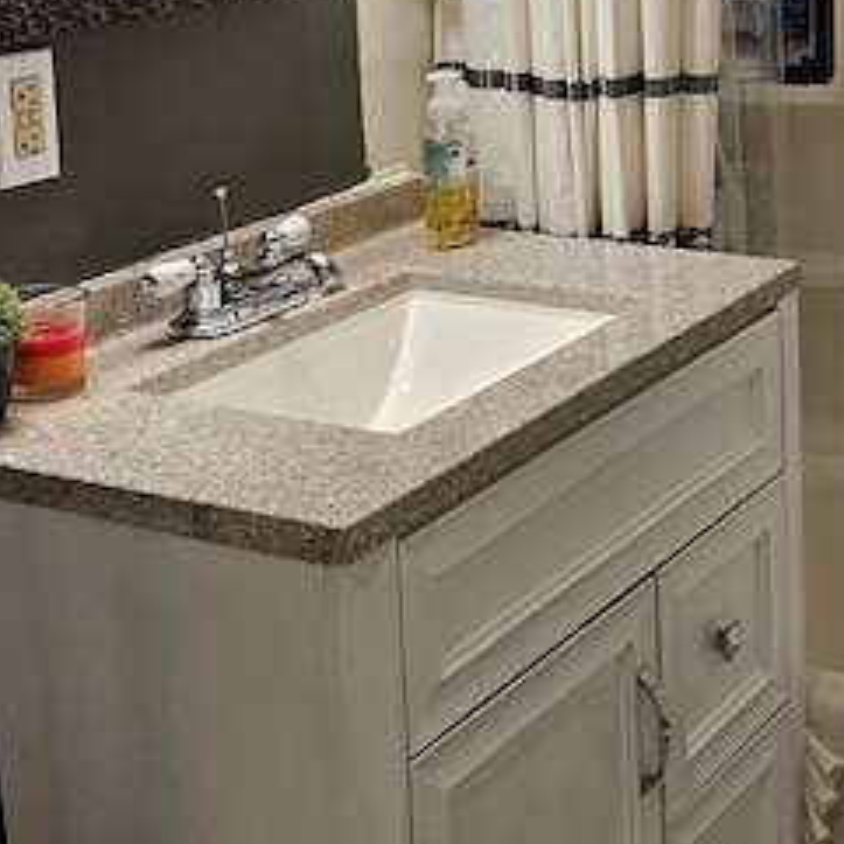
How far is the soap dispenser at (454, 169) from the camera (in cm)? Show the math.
Edges: (445, 66), (454, 250)
Physical span: about 21.1 cm
Apparent span = sqrt((454 - 445)^2 + (250 - 66)^2) = 184 px
Focal length: about 1940 px
Depth = focal length * physical span / apparent span = 1940 * 21.1 / 184 = 222.5 cm
